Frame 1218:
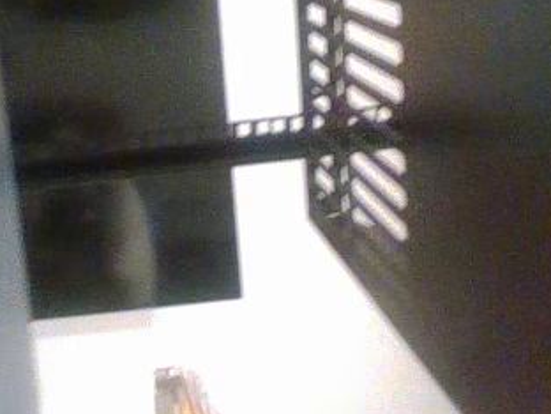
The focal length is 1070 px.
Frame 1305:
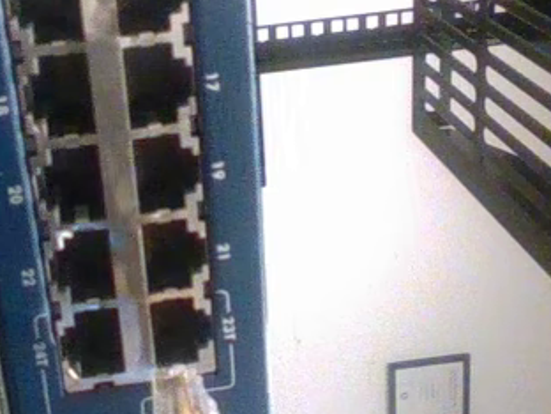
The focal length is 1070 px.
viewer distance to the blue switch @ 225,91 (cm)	15.9
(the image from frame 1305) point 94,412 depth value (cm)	17.6
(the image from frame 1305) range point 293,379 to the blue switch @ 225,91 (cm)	423.4
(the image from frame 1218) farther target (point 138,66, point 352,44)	point 138,66
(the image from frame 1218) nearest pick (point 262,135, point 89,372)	point 262,135
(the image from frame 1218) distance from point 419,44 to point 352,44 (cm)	10.5
